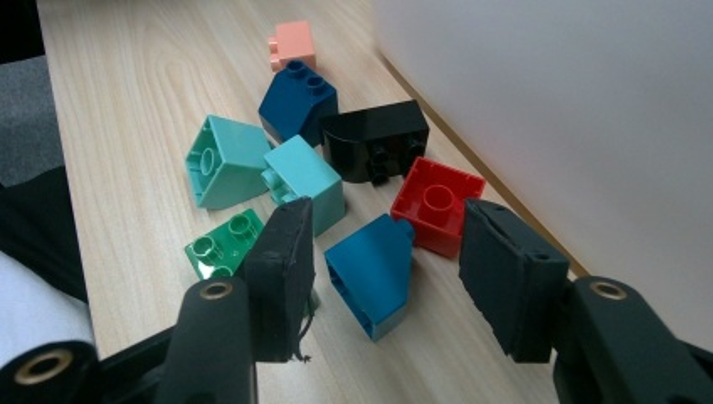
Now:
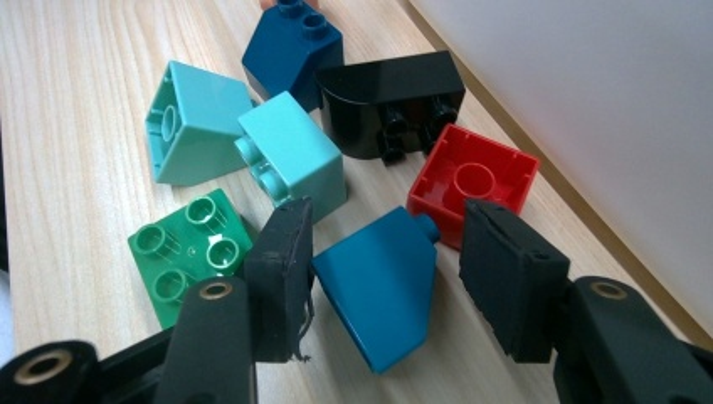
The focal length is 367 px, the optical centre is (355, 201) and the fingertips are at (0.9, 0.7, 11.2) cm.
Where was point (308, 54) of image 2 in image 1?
[311, 106]
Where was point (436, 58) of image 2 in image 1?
[407, 105]
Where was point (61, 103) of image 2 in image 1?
[113, 149]
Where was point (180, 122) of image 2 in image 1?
[220, 160]
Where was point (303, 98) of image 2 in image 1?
[309, 139]
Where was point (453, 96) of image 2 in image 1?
[421, 133]
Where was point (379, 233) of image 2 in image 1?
[371, 232]
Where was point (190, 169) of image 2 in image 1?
[224, 195]
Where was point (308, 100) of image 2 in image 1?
[313, 140]
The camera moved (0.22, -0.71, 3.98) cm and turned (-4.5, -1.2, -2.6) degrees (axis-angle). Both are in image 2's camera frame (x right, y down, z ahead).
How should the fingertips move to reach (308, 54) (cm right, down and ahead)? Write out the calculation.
Match in image 1: (311, 106)
Lens distortion: small
Corrected for the turn = (311, 106) rotated by (4.5, 1.2, 2.6) degrees = (323, 73)
Parallax in y = 73 - 54 = 19 px
Pixels from centre = 73 - 201 = -128 px
Depth = (focal length * move down - pixels from centre * move ahead) / parallax = (367 * (-0.71) - (-128) * 3.98) / 19 = (-260.57 - (-509.44)) / 19 = 248.87 / 19 = 13.1 cm
Right of the camera = (x - centre x) * depth / focal length = (308 - 355) * 13.1 / 367 = -1.7 cm
Down from the camera = (y - centre y) * depth / focal length = (54 - 201) * 13.1 / 367 = -5.2 cm
From the fingertips = (right, down, depth) - fingertips = (-1.7, -5.2, 13.1) - (0.9, 0.7, 11.2) = (-2.6, -5.9, 1.9) cm
Between the fingers? no
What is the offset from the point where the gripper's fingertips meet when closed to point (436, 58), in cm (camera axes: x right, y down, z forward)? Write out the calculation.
Match in image 1: (407, 105)
Lens distortion: small
Corrected for the turn = (407, 105) rotated by (4.5, 1.2, 2.6) degrees = (421, 76)
Parallax in y = 76 - 58 = 18 px
Pixels from centre = 76 - 201 = -125 px
Depth = (focal length * move down - pixels from centre * move ahead) / parallax = (367 * (-0.71) - (-125) * 3.98) / 18 = (-260.57 - (-497.5)) / 18 = 236.93 / 18 = 13.2 cm
Right of the camera = (x - centre x) * depth / focal length = (436 - 355) * 13.2 / 367 = 2.9 cm
Down from the camera = (y - centre y) * depth / focal length = (58 - 201) * 13.2 / 367 = -5.1 cm
From the fingertips = (right, down, depth) - fingertips = (2.9, -5.1, 13.2) - (0.9, 0.7, 11.2) = (2.0, -5.8, 2.0) cm
Between the fingers? no
